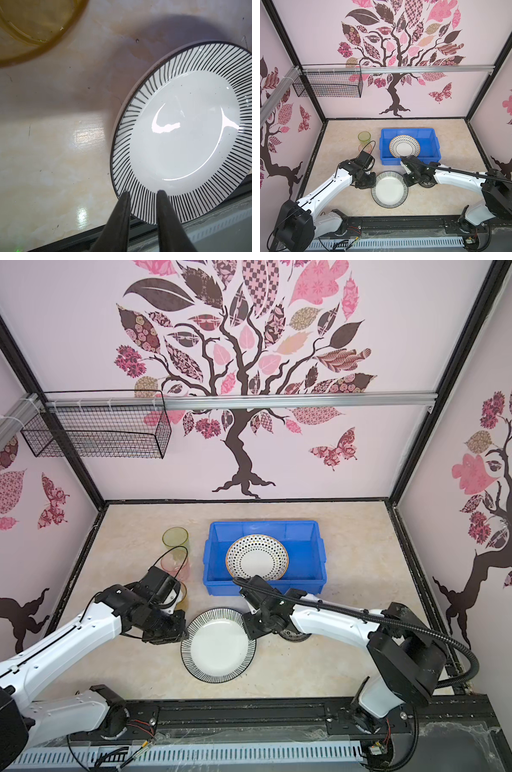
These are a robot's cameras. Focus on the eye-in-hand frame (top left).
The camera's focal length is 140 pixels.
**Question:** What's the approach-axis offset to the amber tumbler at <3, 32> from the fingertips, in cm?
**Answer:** Roughly 6.6 centimetres.

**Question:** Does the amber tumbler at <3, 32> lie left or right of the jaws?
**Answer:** Confirmed: left.

